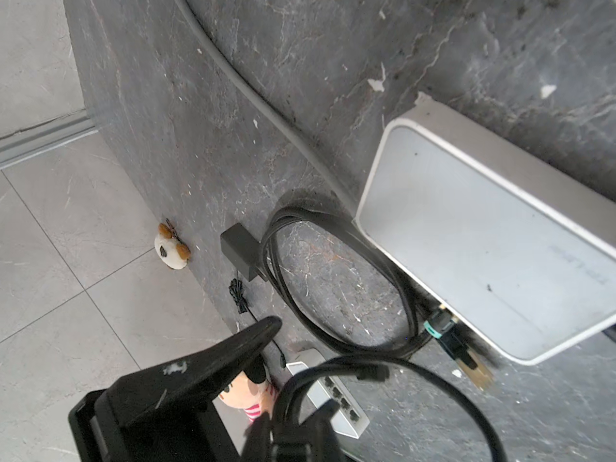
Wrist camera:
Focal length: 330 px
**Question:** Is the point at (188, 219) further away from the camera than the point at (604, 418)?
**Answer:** Yes.

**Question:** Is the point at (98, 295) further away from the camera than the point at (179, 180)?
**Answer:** Yes.

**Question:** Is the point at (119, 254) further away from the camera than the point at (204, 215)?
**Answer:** Yes.

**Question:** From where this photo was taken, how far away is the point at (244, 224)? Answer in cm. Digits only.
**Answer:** 35.1

